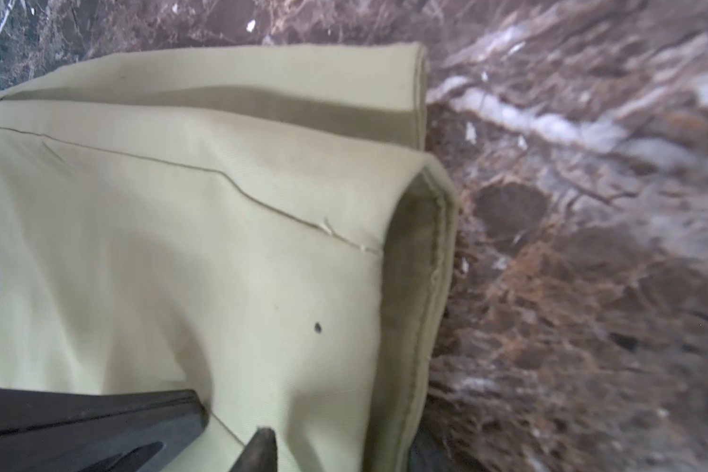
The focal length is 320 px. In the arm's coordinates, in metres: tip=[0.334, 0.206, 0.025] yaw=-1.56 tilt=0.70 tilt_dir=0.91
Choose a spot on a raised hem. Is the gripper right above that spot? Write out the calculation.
Raised hem: at (427, 284)
Spot straight below the gripper: (340, 441)
Error right in the image: about 0.023 m
Error up in the image: about 0.045 m
Image right, in the arm's axes = (cos(yaw), sin(yaw)) = (cos(-1.56), sin(-1.56)) = (0.011, -1.000)
Image up, in the arm's axes = (-sin(yaw), cos(yaw)) = (1.000, 0.011)
Move = error right * image right + error up * image up = 0.023 * (0.011, -1.000) + 0.045 * (1.000, 0.011) = (0.045, -0.023) m
New position = tip + move = (0.334, 0.206) + (0.045, -0.023) = (0.379, 0.183) m
Length of the move = sqrt(0.045^2 + (-0.023)^2) = 0.051 m
Lined up (within 0.02 m)? 0.051 >= 0.02, so no
